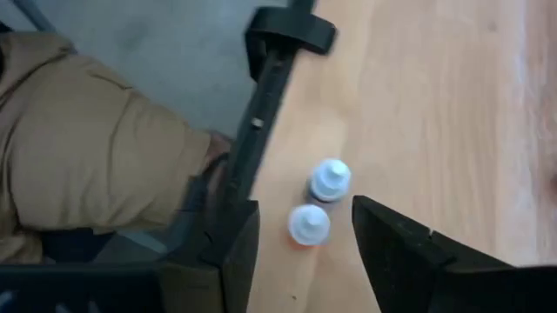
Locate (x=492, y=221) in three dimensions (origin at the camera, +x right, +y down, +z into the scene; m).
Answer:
(0.118, 0.036, 0.157)

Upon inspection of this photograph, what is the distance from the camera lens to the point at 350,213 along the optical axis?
0.512 feet

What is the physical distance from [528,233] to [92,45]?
1.338 meters

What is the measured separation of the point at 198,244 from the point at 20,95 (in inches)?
19.31

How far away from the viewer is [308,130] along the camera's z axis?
0.173m

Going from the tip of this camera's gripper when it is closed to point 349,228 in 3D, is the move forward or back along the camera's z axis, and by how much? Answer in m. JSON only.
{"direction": "forward", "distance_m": 0.044}

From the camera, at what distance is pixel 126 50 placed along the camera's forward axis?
3.518ft

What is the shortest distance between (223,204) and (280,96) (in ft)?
0.252

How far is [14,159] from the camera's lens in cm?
38.7

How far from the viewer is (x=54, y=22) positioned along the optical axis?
43.53 inches

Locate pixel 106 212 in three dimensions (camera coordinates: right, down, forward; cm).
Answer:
(-26.4, 8.6, 43.1)

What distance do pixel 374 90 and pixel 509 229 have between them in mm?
110

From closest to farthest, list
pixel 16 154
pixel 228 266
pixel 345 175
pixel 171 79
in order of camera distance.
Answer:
pixel 228 266
pixel 345 175
pixel 16 154
pixel 171 79

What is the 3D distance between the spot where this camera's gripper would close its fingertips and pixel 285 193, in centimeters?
5.0

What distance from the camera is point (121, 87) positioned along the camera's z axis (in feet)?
1.506

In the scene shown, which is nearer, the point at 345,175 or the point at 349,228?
the point at 345,175

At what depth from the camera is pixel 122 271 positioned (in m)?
0.036

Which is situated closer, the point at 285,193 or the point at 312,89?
the point at 285,193

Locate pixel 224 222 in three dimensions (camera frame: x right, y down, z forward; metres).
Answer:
(-0.016, 0.019, 0.082)

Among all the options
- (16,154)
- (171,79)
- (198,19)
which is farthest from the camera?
(198,19)

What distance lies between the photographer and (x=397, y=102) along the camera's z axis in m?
0.183

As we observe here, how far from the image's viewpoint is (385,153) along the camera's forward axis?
0.170 m

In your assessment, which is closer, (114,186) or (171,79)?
(114,186)

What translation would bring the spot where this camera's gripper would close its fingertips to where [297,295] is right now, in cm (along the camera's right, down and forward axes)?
(-0.2, 5.0, 3.1)

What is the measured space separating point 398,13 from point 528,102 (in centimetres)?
10.7

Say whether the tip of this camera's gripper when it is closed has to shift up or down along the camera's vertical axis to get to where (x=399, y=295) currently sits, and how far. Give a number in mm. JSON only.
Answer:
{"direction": "down", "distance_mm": 18}
